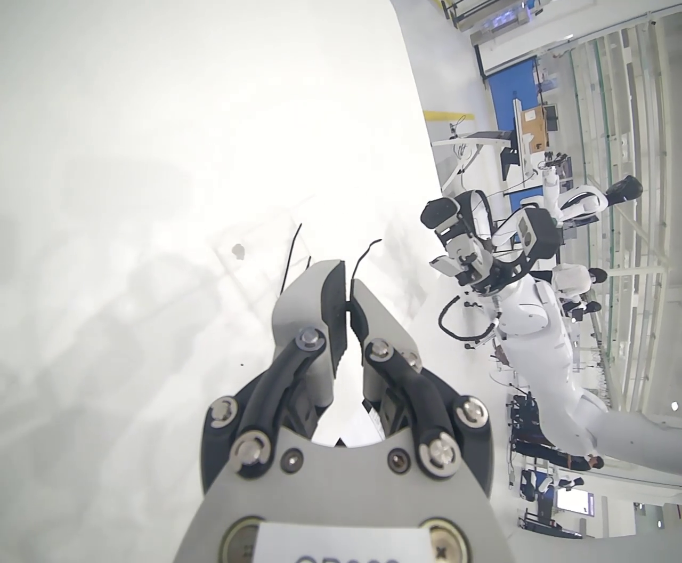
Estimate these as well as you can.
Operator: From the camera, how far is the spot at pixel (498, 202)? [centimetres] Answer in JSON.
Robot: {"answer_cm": 428.7}
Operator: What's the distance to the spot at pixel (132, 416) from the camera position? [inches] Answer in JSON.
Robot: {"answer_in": 5.9}
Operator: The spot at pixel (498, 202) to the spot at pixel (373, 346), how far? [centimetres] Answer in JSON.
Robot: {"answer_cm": 510.6}
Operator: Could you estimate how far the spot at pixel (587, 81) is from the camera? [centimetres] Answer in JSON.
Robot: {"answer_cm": 383.6}
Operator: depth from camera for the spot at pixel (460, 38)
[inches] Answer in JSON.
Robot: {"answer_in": 153.5}
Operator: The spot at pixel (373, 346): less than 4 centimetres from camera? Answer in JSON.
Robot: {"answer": false}
